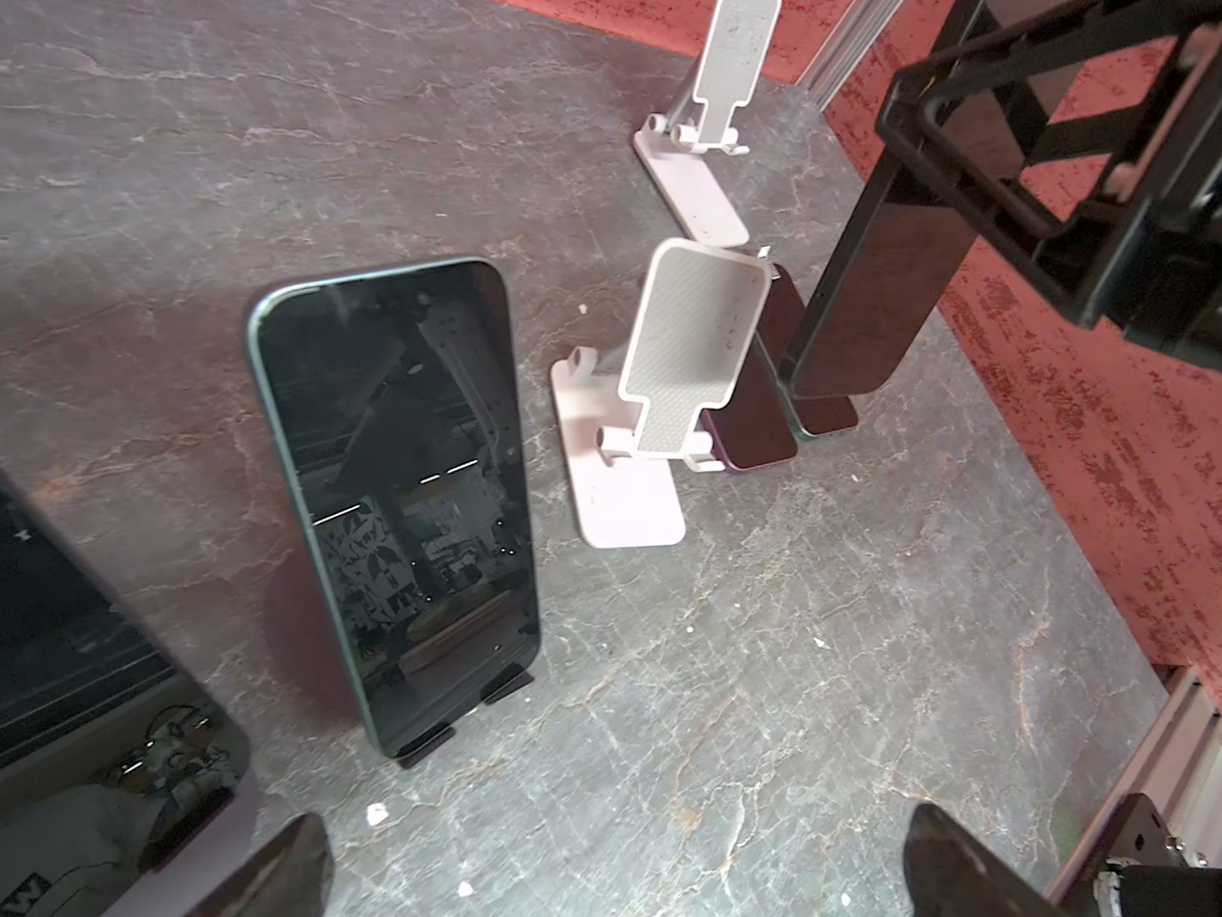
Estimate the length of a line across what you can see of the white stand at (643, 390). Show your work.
True size ≈ 14.5 cm
Endpoints: (604, 547), (682, 239)
Size in the image = √((682 - 604)² + (547 - 239)²) = 318 px
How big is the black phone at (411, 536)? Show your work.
True size ≈ 14.8 cm
Endpoints: (369, 271), (443, 738)
Size in the image = √((443 - 369)² + (738 - 271)²) = 473 px
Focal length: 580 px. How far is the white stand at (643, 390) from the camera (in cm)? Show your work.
Distance = focal length × true size / size in the image = 580 × 14.5 / 318 = 26.4 cm
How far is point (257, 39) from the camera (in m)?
0.337
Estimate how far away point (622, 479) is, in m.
0.326
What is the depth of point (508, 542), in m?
0.202
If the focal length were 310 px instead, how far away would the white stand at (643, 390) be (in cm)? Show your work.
Distance = focal length × true size / size in the image = 310 × 14.5 / 318 = 14.1 cm
